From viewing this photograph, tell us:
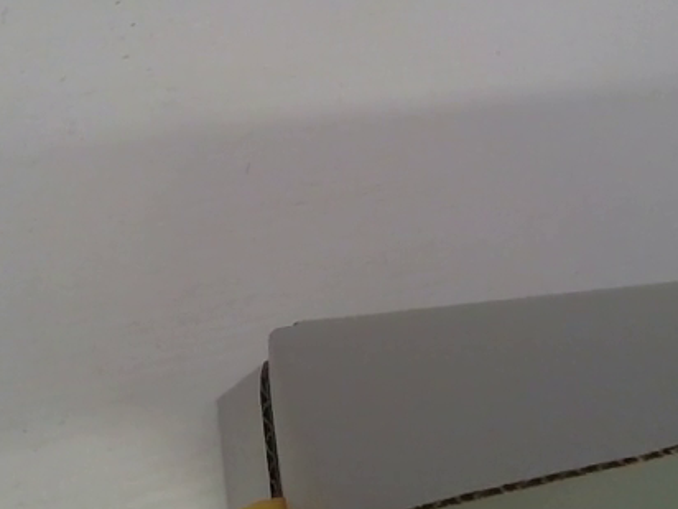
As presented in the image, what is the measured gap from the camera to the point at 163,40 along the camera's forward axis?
0.675 feet

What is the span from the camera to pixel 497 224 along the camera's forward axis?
0.22m

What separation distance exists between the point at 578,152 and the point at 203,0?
0.14m

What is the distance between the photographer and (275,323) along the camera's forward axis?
19.3cm

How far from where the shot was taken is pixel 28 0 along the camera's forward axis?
0.20m

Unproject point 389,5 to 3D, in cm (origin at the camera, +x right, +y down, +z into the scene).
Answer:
(1.7, -8.5, 22.9)

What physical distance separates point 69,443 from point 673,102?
236 millimetres

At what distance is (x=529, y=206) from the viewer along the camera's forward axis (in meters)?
0.22

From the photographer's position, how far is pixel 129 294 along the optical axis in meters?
0.18

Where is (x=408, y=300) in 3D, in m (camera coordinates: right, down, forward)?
(0.022, 0.015, 0.206)

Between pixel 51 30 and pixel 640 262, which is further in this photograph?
pixel 640 262

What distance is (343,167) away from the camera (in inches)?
8.29

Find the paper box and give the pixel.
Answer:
(540, 382)

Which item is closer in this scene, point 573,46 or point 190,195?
point 190,195

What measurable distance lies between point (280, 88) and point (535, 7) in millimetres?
100

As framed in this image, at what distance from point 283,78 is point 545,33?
0.320 feet

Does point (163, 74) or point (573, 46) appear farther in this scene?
point (573, 46)

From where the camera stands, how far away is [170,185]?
0.640 feet
